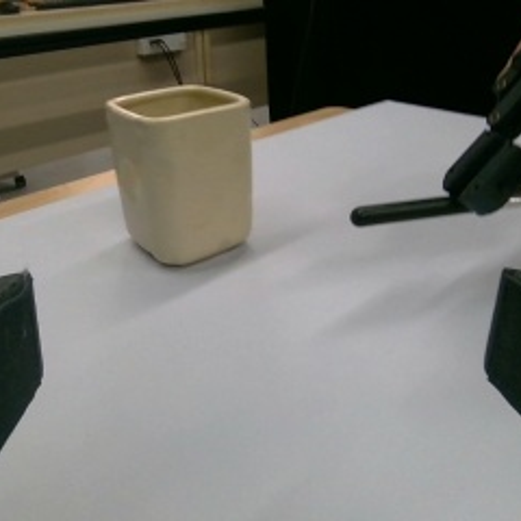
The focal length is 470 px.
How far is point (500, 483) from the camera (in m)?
0.186
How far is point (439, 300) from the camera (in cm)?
29.0
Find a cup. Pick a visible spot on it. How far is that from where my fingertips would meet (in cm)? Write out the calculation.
Where the fingertips would meet: at (253, 291), depth: about 11.4 cm
Cup: at (179, 126), depth: about 28.5 cm
Ahead = object depth - fingertip depth = 28.5 - 11.4 = 17.1 cm
Right of the fingertips: about -3.1 cm
Down from the fingertips: about -8.8 cm
Total distance = sqrt(ahead^2 + right^2 + down^2) = sqrt(17.1^2 + (-3.1)^2 + (-8.8)^2) = 19.5 cm
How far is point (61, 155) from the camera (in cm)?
154.9
